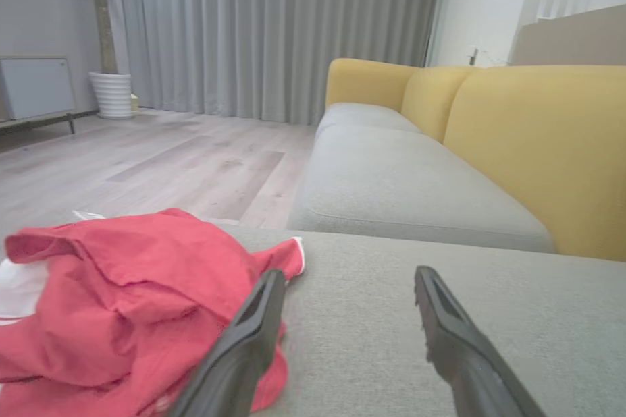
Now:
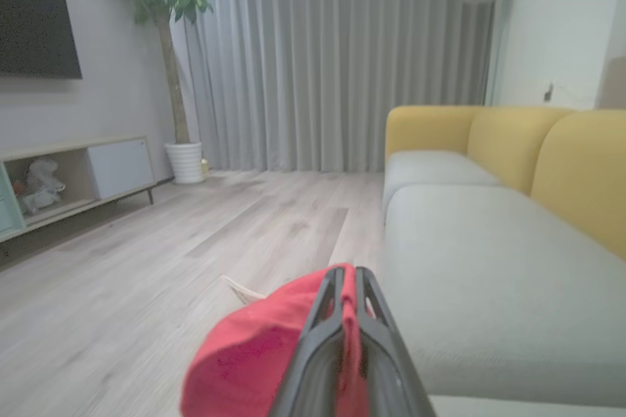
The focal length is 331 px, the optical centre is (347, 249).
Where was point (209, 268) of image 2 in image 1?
[133, 191]
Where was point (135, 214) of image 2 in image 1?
[53, 141]
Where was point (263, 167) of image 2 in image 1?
[200, 110]
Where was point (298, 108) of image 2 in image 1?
[239, 51]
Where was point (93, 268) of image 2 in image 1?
[5, 185]
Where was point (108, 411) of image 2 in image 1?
hidden
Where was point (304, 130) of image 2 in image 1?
[245, 75]
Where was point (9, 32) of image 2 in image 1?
out of view
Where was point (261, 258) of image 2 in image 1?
[189, 186]
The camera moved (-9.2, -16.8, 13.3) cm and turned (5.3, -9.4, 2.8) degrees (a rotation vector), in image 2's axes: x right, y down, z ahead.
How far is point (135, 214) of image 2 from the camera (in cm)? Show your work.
Same point in image 1: (53, 141)
Lens distortion: too large to triangulate
Depth by eye ≈ 226.2 cm
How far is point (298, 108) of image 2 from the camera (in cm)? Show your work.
Same point in image 1: (239, 51)
Lens distortion: small
With the camera's turn undone = (239, 51) rotated by (-5.3, 9.4, -2.8) degrees = (292, 101)
Shift in y = 101 - 108 = -7 px, too small to triangulate
Depth by eye ≈ 349.2 cm
